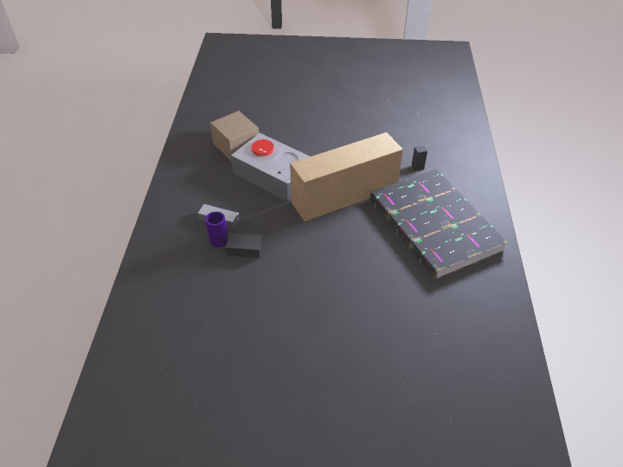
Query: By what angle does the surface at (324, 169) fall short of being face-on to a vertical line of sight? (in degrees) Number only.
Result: 0
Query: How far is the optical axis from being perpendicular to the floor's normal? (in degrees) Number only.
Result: 47
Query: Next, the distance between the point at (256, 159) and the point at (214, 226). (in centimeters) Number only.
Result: 21
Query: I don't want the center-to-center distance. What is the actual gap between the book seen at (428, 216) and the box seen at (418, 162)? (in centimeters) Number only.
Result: 3
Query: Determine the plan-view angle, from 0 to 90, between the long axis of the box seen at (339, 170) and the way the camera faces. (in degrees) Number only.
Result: 63
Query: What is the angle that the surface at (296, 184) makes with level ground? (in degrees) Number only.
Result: 90
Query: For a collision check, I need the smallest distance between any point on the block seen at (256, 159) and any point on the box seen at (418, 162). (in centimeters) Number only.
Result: 21
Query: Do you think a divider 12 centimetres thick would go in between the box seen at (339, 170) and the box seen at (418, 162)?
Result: no
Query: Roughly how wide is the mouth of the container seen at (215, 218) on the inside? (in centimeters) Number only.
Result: 3
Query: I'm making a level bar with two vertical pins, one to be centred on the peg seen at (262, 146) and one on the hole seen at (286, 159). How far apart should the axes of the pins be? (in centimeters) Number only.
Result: 6
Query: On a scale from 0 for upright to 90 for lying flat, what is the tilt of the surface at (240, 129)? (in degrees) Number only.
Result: 90
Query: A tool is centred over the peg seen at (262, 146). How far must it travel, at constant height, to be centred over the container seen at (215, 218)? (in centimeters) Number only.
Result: 23
